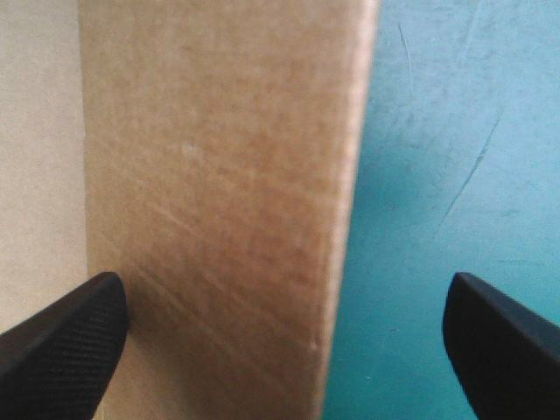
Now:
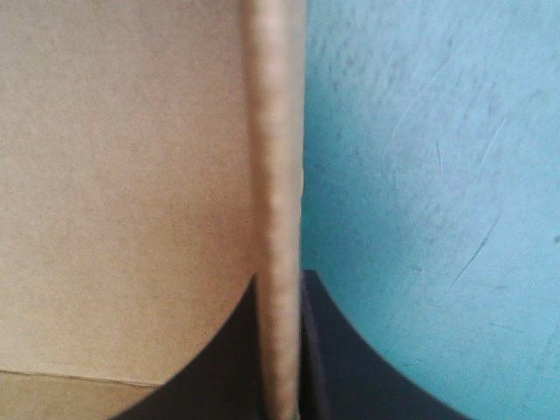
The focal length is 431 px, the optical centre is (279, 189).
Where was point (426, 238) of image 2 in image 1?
[400, 166]
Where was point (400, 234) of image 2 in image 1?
[363, 167]
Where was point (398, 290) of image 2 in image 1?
[371, 240]
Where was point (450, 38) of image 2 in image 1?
out of view
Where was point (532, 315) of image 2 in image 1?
[553, 243]
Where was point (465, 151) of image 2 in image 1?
[443, 27]
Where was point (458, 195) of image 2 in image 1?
[438, 97]
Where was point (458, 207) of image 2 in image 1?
[441, 114]
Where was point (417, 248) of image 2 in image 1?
[390, 182]
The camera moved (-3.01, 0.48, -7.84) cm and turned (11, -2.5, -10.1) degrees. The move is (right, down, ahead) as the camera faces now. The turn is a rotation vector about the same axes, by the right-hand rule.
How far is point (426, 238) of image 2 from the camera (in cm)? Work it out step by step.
Same point in image 1: (400, 166)
Lens distortion: small
With the camera's turn undone = (400, 166) rotated by (-11, 2.5, 10.1) degrees = (417, 273)
Shift in y = 273 - 238 = 35 px
Pixels from centre = 273 - 189 = 84 px
Depth = (focal length × move down - pixels from centre × move ahead) / shift = (431 × 0.48 - 84 × (-7.84)) / 35 = (206.88 - (-658.56)) / 35 = 865.44 / 35 = 24.7 cm
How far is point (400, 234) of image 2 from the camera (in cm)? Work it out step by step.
Same point in image 1: (363, 167)
Lens distortion: small
With the camera's turn undone = (363, 167) rotated by (-11, 2.5, 10.1) degrees = (379, 267)
Shift in y = 267 - 234 = 33 px
Pixels from centre = 267 - 189 = 78 px
Depth = (focal length × move down - pixels from centre × move ahead) / shift = (431 × 0.48 - 78 × (-7.84)) / 33 = (206.88 - (-611.52)) / 33 = 818.4 / 33 = 24.8 cm
